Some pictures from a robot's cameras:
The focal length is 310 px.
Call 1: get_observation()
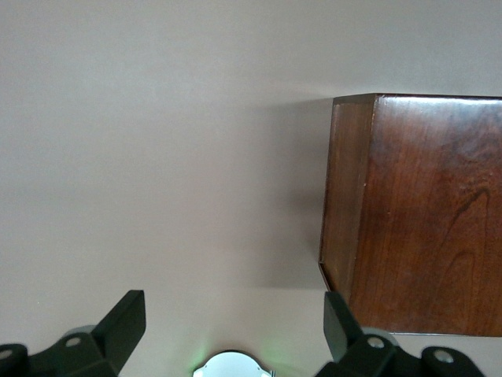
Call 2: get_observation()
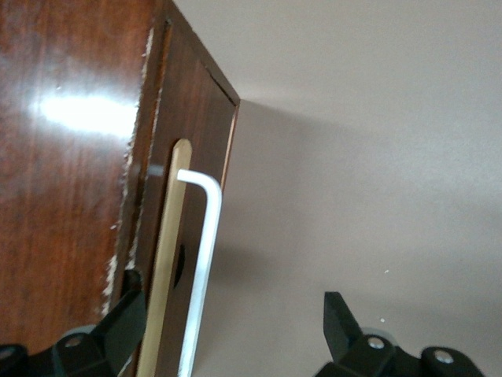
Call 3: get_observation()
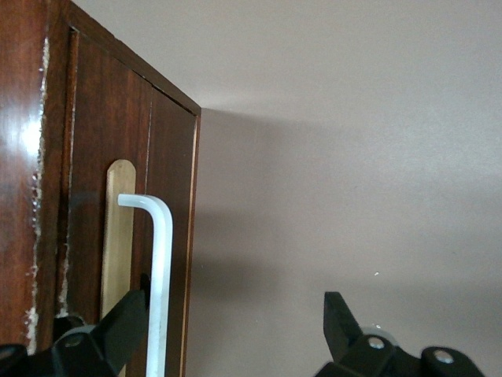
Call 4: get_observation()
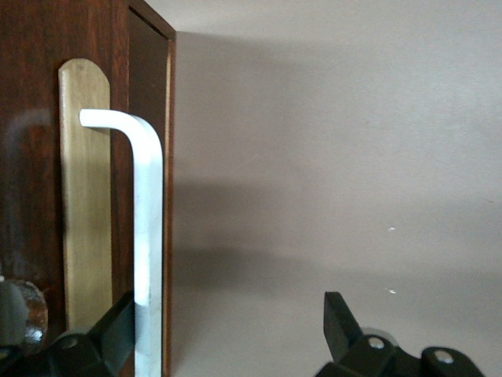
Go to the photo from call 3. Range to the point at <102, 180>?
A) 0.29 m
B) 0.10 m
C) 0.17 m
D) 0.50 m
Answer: C) 0.17 m
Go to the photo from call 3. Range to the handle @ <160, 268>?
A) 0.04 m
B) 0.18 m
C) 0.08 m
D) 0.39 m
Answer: B) 0.18 m
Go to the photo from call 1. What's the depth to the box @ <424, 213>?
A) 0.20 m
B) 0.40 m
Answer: B) 0.40 m
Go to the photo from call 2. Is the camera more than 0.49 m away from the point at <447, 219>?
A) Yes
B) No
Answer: B) No
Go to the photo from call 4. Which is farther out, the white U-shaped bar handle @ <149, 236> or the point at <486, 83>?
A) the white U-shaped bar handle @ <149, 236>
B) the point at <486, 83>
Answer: B) the point at <486, 83>
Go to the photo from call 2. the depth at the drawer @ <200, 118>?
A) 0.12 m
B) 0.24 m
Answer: B) 0.24 m
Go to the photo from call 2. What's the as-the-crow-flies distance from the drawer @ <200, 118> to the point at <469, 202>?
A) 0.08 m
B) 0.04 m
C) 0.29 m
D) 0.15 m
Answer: C) 0.29 m
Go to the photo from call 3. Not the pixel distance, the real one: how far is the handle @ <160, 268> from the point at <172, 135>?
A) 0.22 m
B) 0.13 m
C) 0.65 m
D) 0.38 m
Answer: B) 0.13 m
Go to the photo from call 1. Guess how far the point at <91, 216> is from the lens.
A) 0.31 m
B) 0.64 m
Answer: B) 0.64 m
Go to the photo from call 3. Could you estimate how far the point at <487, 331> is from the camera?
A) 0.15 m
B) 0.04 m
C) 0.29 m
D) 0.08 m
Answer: C) 0.29 m
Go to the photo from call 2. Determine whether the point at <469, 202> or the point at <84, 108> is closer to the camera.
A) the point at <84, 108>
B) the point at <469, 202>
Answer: A) the point at <84, 108>
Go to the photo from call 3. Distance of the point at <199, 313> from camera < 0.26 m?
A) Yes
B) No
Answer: B) No
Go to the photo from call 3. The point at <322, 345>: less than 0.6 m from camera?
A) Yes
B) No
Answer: A) Yes
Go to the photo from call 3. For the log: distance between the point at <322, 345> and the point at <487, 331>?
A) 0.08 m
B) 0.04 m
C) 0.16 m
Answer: C) 0.16 m
